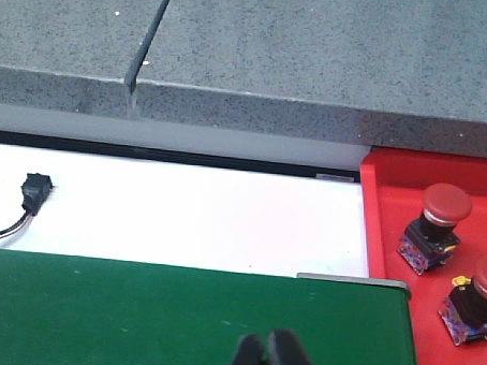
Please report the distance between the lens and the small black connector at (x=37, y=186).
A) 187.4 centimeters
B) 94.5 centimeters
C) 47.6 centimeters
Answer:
C
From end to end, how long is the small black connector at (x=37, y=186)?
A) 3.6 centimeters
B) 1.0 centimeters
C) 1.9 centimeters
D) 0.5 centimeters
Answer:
A
